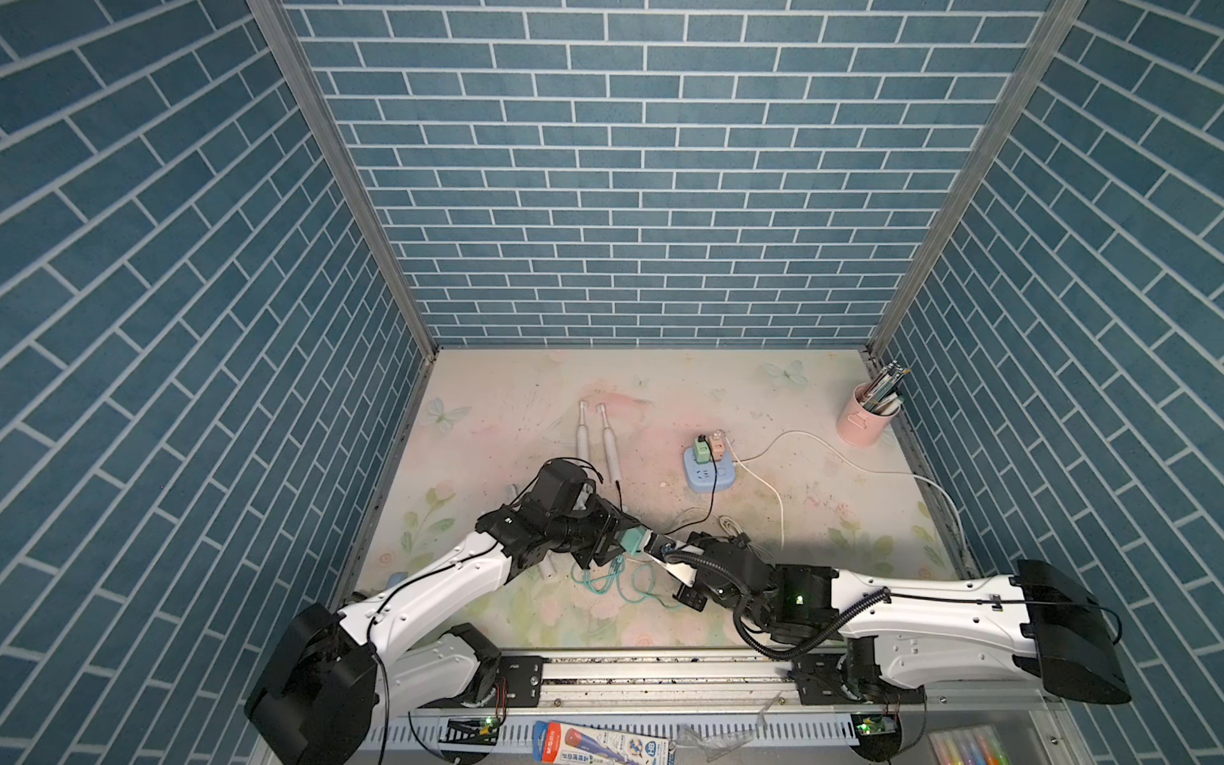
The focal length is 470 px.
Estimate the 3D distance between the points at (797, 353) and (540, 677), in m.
0.950
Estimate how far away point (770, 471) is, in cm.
100.8
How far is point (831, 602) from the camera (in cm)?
53.8
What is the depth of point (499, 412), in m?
1.104
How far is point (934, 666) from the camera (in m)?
0.570
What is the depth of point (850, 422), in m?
1.007
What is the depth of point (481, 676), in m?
0.652
